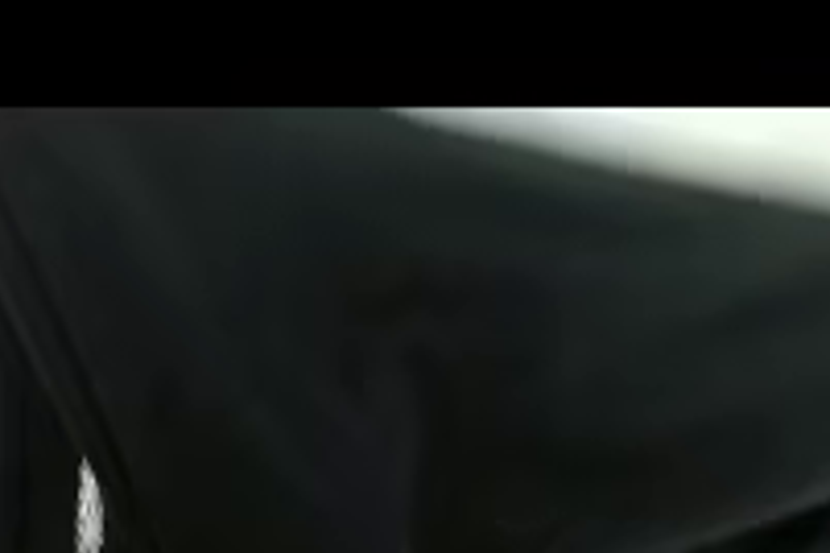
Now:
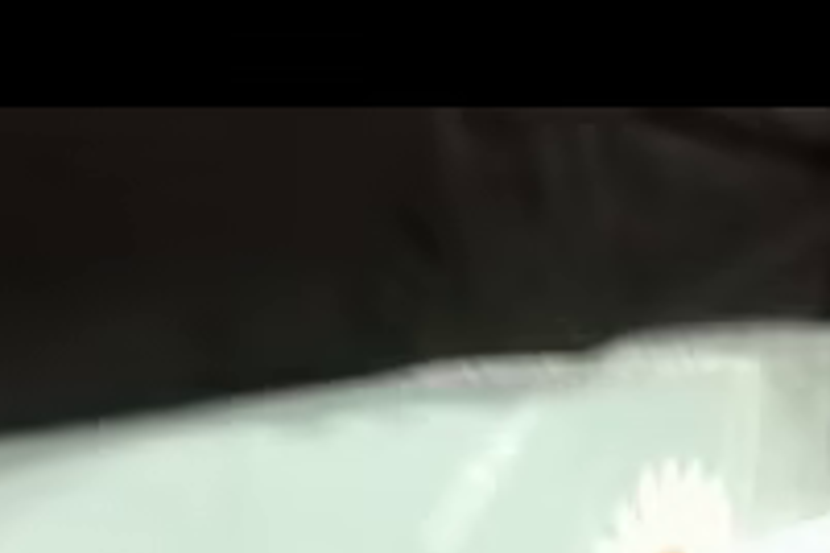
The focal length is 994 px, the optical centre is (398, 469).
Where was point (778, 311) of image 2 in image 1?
out of view
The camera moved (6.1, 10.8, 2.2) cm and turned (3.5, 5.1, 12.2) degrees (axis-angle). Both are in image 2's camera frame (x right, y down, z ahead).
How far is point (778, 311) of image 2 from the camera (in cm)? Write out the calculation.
Same point in image 1: out of view, so can't triangulate
Depth ~ 49.2 cm
